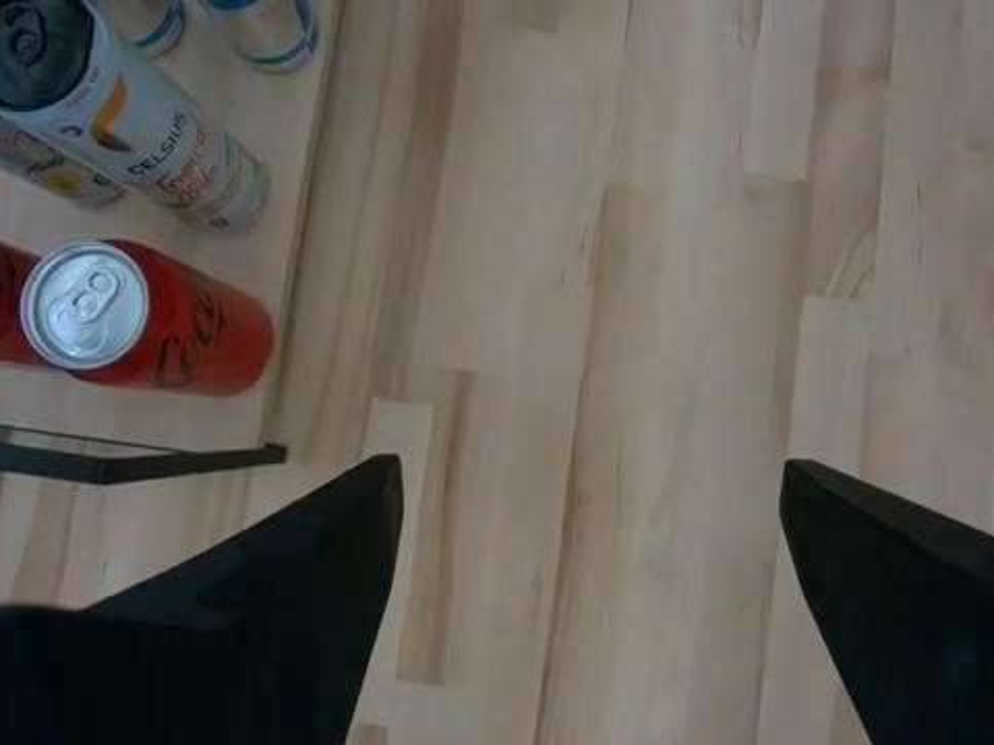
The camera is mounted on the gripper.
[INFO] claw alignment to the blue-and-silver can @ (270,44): Left 17 cm and up 11 cm
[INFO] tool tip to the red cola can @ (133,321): 25 cm
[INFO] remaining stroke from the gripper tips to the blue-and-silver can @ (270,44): 33 cm
